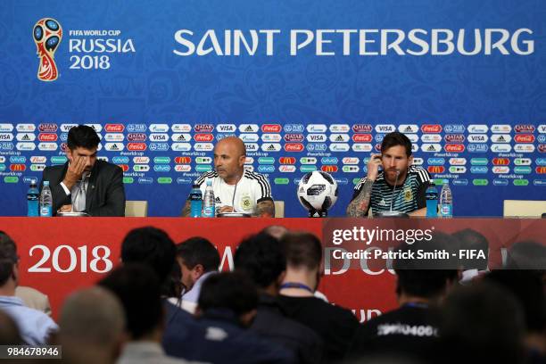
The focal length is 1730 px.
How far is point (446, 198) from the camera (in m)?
10.086
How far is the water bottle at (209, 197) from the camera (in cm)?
1005.5
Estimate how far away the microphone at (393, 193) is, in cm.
1065.6
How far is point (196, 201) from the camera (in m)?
10.180
